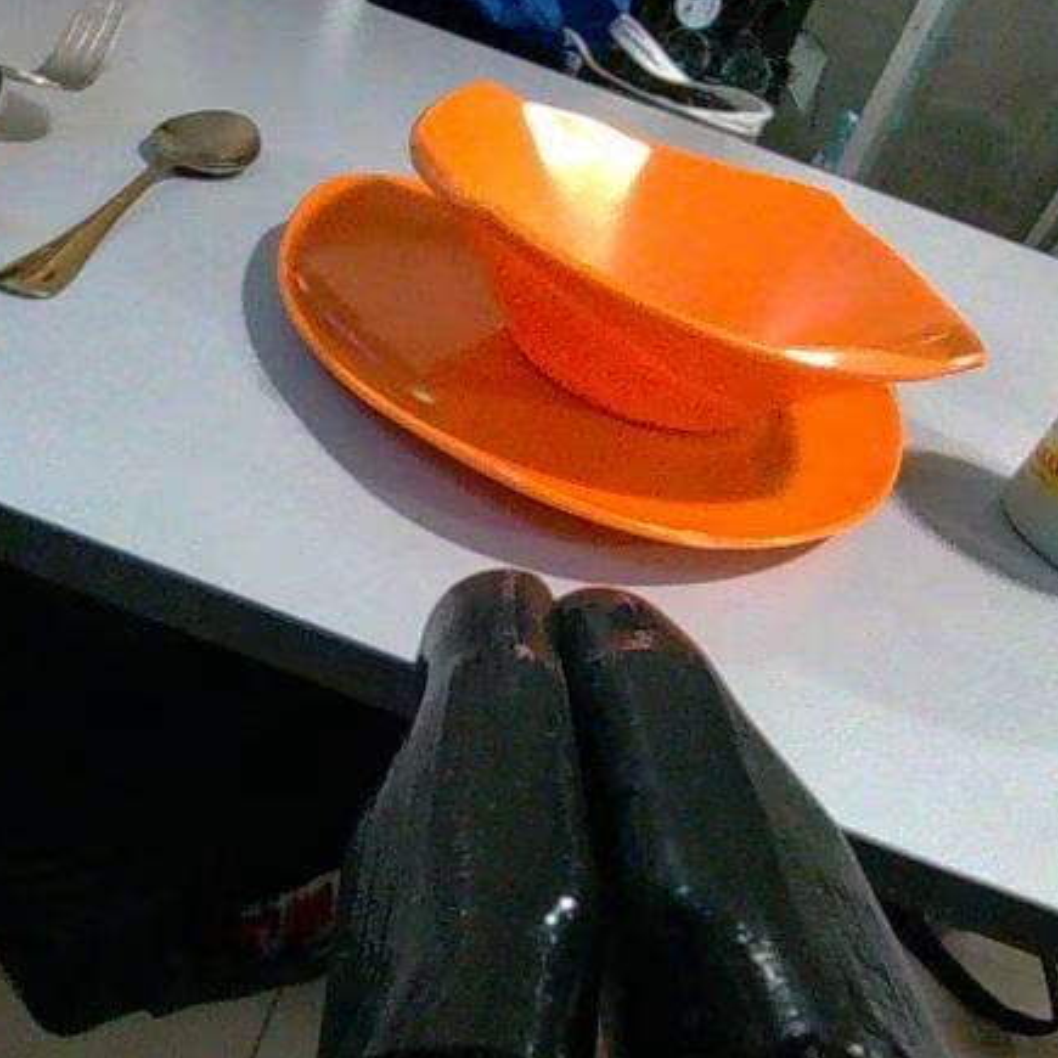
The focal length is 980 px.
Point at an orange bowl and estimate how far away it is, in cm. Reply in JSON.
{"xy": [735, 295], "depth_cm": 37.3}
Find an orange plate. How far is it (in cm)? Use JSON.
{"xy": [385, 288], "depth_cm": 34.4}
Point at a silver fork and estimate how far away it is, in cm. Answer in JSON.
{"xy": [76, 57], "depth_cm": 37.4}
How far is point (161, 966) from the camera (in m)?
0.794
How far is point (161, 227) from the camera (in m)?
0.347
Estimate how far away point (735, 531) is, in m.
0.269
